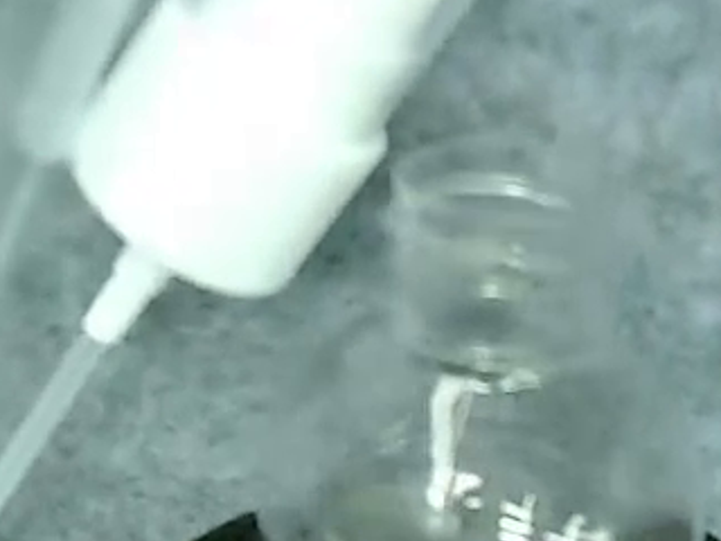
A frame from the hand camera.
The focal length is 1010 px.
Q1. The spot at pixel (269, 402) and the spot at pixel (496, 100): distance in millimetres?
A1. ~43 mm

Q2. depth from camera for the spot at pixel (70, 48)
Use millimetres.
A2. ~100 mm

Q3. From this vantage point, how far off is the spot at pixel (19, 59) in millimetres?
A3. ~101 mm

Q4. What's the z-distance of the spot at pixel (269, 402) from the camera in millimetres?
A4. ~115 mm

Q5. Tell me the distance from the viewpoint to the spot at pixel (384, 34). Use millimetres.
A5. ~83 mm

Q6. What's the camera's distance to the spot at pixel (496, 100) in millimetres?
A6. ~96 mm

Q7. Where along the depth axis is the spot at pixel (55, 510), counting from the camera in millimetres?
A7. ~128 mm

